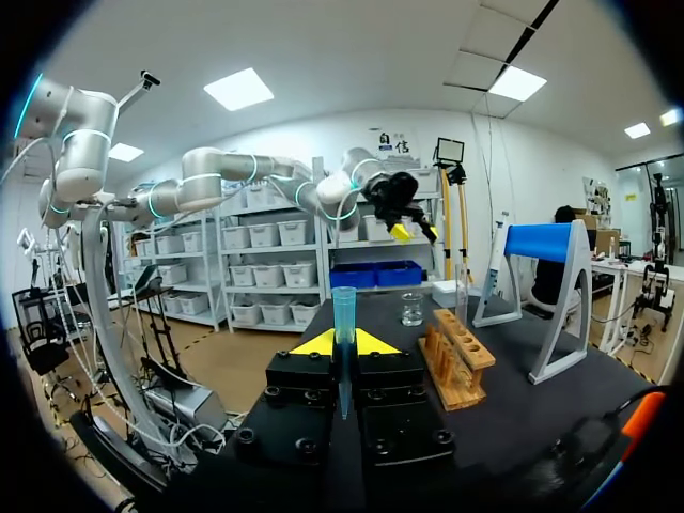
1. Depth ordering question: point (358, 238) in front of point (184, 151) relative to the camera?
yes
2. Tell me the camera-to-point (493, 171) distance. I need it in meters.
around 2.4 metres
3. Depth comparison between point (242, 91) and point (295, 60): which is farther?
point (242, 91)
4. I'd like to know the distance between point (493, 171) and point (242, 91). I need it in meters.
around 3.1 metres
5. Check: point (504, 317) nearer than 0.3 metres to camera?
no
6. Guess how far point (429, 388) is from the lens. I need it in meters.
around 0.3 metres
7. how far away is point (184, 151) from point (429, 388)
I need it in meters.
around 4.1 metres
